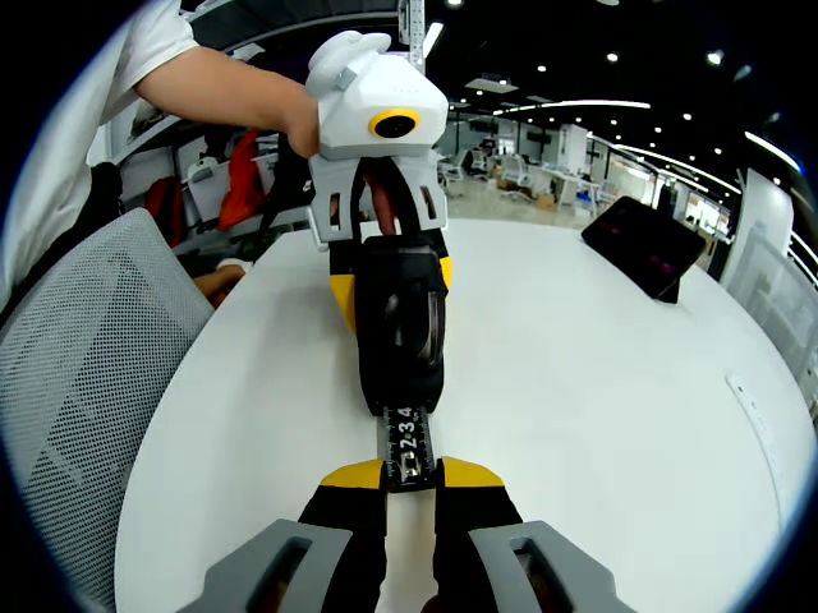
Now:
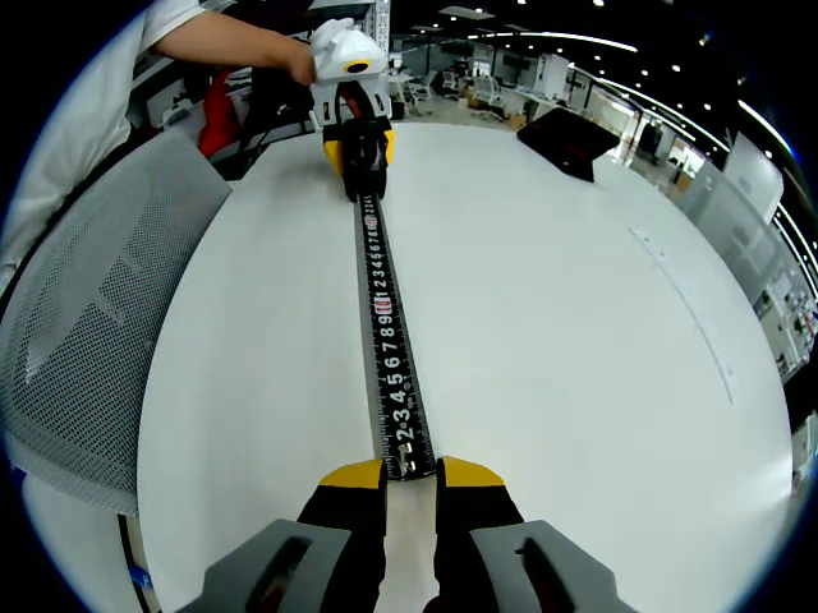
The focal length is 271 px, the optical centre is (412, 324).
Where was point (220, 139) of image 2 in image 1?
[242, 210]
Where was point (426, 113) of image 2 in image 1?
[457, 195]
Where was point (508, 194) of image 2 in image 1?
[613, 374]
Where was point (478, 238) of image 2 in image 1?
[587, 505]
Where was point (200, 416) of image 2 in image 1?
out of view
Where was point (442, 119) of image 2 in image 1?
[473, 202]
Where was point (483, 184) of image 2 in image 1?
[579, 354]
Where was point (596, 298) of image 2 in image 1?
out of view
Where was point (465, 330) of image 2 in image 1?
out of view
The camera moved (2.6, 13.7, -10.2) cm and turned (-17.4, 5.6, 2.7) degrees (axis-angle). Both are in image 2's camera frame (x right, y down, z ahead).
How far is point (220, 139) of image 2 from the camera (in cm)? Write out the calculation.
In image 1: (242, 210)
Lens distortion: too large to triangulate
Depth by eye ≈ 75.1 cm
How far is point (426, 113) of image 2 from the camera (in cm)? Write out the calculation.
In image 1: (457, 195)
Lens distortion: too large to triangulate
Depth by eye ≈ 314.0 cm
